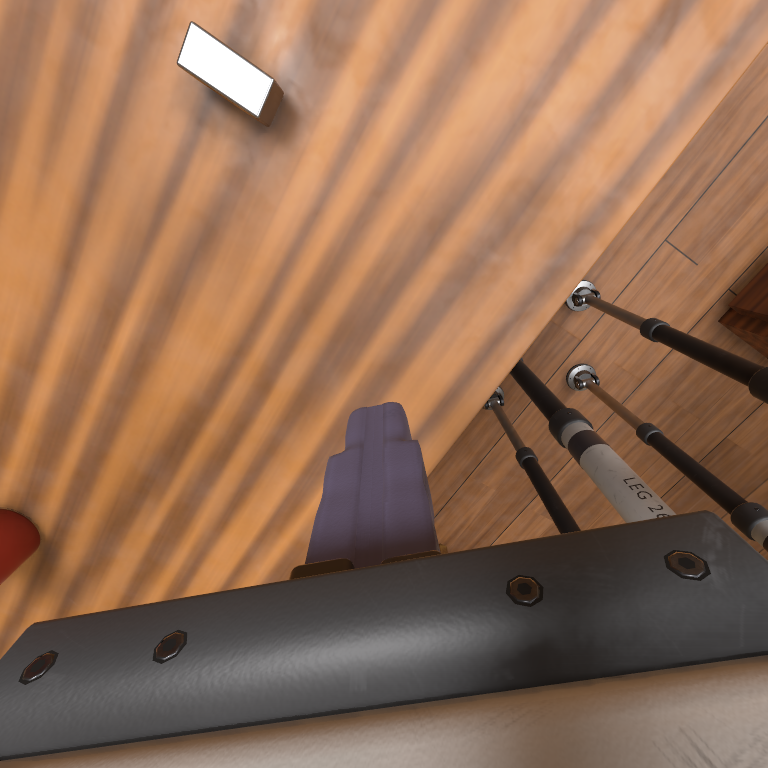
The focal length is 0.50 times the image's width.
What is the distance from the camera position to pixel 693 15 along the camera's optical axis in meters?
0.27

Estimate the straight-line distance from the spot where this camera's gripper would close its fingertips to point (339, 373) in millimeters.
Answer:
226

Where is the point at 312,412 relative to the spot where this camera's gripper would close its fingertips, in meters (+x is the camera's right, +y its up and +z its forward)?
(-0.067, -0.011, 0.237)

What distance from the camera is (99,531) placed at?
445 millimetres

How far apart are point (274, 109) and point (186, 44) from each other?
0.06 meters

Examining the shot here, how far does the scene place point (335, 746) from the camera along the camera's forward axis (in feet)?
0.14

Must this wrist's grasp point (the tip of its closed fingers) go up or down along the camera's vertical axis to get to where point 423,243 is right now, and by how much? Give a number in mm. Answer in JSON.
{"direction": "up", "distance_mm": 131}

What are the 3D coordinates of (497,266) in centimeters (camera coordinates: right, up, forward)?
(9.4, 9.7, 33.6)

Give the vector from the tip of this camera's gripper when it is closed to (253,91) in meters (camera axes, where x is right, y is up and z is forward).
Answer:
(-0.082, 0.204, 0.108)

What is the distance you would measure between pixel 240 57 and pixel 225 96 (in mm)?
24

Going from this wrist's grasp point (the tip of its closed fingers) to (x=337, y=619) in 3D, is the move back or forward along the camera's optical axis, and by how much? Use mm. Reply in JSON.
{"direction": "back", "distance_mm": 96}

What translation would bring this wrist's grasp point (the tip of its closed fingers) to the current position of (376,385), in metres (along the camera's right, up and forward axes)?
(-0.006, 0.015, 0.226)

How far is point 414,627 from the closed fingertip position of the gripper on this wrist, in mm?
101

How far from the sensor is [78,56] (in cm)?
28.2

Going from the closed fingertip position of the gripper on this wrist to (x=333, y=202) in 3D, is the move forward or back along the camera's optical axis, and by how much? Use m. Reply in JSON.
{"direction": "forward", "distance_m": 0.166}

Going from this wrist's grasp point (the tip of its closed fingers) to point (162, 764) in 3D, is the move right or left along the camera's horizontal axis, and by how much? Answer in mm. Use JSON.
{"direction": "left", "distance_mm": 23}

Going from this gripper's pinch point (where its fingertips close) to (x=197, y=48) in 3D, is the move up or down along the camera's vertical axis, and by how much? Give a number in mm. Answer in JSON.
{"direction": "up", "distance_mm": 223}

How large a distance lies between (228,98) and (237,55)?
2.4 centimetres

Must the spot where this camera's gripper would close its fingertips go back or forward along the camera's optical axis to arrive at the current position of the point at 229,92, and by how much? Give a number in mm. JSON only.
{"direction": "forward", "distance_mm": 107}

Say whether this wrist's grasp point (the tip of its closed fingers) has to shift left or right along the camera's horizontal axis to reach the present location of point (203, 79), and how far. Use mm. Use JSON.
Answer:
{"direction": "left", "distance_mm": 113}
